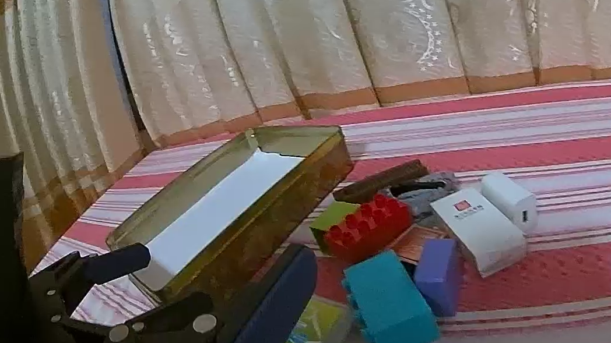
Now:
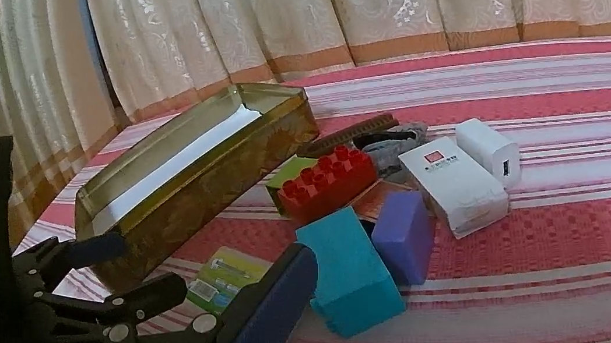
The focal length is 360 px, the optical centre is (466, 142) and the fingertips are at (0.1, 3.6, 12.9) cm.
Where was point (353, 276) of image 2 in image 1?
[396, 309]
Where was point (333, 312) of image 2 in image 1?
[379, 339]
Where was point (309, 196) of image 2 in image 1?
[354, 240]
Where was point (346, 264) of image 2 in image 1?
[390, 299]
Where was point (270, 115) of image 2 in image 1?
[313, 155]
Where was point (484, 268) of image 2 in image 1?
[505, 302]
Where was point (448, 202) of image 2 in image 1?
[475, 246]
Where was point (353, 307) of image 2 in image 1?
[396, 335]
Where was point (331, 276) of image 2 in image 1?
[377, 309]
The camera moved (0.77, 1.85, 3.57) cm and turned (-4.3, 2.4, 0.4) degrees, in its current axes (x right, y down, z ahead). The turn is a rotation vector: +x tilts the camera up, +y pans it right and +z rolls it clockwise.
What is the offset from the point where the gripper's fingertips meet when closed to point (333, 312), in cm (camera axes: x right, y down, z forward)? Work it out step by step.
In image 1: (379, 339)
Lens distortion: too large to triangulate
Depth: about 14.9 cm
Right of the camera: about -6.3 cm
Down from the camera: about 8.1 cm
Offset = (right, down, depth) - fingertips = (-6.3, 8.1, 14.9) - (0.1, 3.6, 12.9) = (-6.4, 4.5, 2.0) cm
Between the fingers? no
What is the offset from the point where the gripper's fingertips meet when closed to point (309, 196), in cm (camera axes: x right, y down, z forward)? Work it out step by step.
In image 1: (354, 240)
Lens distortion: too large to triangulate
Depth: about 21.1 cm
Right of the camera: about -9.9 cm
Down from the camera: about 3.4 cm
Offset = (right, down, depth) - fingertips = (-9.9, 3.4, 21.1) - (0.1, 3.6, 12.9) = (-10.0, -0.2, 8.2) cm
Between the fingers? no
